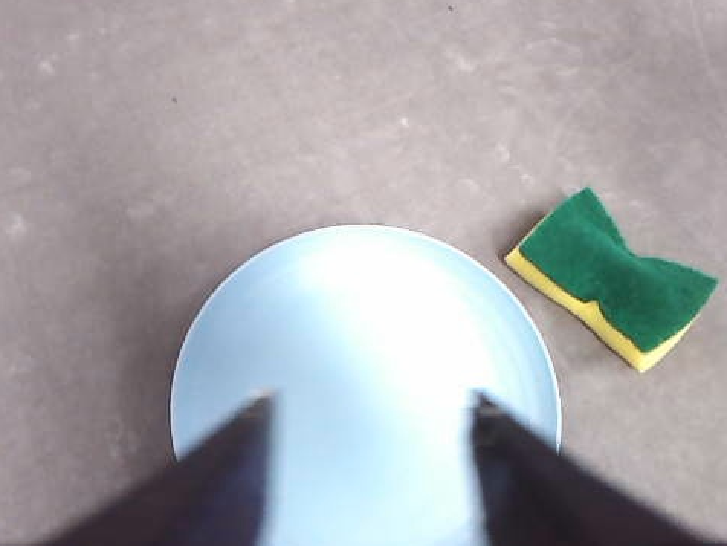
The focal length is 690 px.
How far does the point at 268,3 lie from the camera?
53.6 cm

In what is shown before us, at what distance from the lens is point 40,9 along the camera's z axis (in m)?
0.509

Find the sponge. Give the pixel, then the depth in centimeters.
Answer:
(613, 277), 40.3 centimeters

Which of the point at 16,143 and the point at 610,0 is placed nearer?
the point at 16,143

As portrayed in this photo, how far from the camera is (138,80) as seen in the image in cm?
48.6

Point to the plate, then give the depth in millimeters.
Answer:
(364, 366), 390 millimeters

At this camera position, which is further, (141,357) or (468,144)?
(468,144)

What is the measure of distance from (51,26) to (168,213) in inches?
7.29

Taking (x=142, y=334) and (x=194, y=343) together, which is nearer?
(x=194, y=343)

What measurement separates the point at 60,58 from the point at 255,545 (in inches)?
18.24

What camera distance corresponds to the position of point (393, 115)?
493 millimetres

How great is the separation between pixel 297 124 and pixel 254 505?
0.394 metres

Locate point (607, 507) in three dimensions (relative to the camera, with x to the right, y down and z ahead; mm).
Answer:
(30, 29, 87)

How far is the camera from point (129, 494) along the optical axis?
9.2cm

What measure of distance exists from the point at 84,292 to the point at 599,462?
0.306 metres

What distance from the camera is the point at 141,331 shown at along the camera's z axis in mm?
394

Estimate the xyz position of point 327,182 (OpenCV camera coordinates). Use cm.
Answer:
(-2.4, -6.0, 45.8)

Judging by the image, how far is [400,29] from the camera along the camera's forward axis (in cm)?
53.6

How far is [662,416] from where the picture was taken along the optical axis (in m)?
0.399
